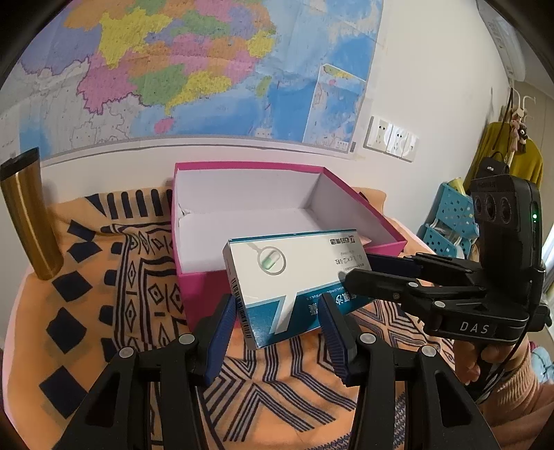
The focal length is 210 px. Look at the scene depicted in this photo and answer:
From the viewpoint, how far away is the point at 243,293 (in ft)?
0.396

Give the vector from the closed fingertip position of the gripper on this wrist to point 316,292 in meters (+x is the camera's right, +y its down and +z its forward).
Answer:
(0.026, -0.001, 0.008)

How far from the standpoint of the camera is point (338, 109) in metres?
0.404

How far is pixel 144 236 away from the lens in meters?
0.307

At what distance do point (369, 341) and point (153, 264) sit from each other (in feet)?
1.018

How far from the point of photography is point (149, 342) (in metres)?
0.192

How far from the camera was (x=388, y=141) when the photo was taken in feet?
1.663

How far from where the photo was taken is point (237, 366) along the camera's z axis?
0.636 ft

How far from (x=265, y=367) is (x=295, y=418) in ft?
0.220

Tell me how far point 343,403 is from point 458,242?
969mm

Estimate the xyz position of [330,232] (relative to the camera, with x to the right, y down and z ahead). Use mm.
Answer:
(41, -7, 165)

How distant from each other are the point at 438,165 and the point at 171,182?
0.952 meters

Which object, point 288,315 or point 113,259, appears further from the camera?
point 113,259

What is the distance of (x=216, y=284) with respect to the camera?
0.172 meters

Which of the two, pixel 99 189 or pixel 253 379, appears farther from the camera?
pixel 99 189

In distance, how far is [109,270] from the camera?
251 millimetres

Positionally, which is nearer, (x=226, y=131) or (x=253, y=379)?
(x=253, y=379)

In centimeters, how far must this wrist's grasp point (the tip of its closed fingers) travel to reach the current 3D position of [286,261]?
2.4

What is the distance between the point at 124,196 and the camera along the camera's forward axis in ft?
1.034

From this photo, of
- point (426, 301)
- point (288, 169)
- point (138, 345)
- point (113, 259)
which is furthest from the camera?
point (288, 169)

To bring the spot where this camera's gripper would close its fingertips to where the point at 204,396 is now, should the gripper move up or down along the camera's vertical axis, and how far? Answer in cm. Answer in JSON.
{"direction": "down", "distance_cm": 11.8}

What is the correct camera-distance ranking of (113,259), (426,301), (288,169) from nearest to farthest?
(426,301)
(113,259)
(288,169)

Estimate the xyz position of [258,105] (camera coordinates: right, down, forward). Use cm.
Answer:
(-3.7, -25.8, 34.5)

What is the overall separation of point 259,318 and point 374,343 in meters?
0.067

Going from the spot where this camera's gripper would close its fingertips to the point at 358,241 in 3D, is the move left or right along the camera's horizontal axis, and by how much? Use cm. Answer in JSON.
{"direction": "right", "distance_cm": 6.9}

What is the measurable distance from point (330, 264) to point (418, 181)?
2.532 ft

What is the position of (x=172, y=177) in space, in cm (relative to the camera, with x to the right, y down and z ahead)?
(-20.2, -12.5, 36.5)
